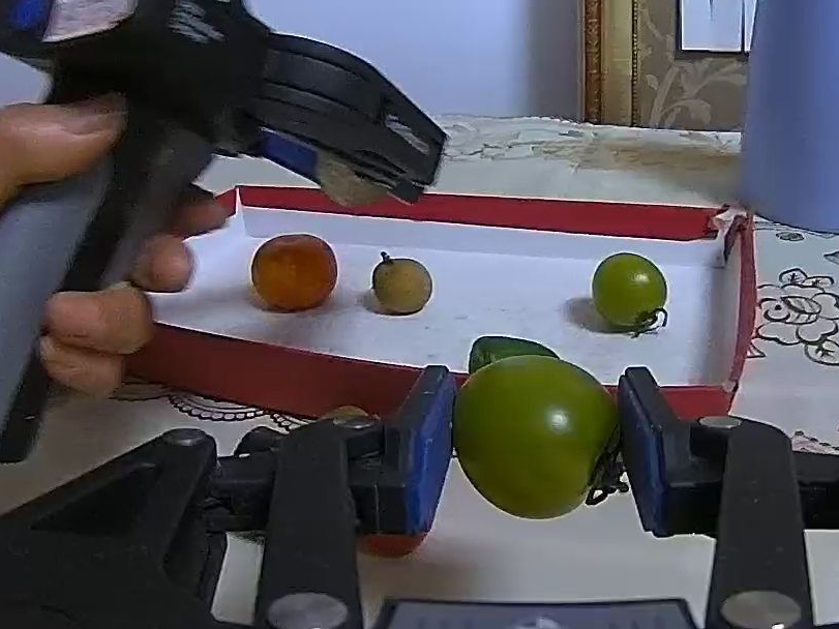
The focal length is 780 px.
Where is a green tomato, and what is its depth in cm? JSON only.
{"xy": [535, 423], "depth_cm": 12.5}
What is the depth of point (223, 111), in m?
0.191
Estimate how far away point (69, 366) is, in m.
0.173
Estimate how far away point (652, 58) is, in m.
1.026
